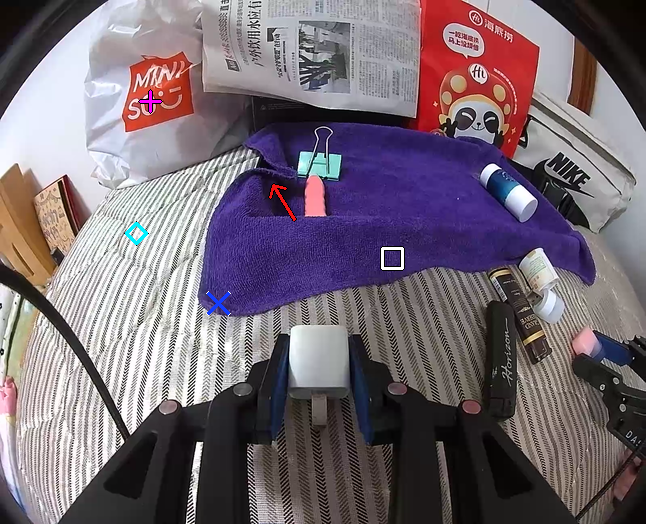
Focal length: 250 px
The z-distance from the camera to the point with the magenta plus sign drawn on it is 15.9 cm.
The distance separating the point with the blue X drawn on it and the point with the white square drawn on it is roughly 10.5 cm.
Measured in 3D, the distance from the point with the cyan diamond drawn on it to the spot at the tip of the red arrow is 14.0 cm.
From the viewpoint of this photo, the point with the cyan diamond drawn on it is 18.5 cm away.
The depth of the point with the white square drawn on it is 14.5 cm.
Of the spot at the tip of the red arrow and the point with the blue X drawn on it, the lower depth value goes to the point with the blue X drawn on it.
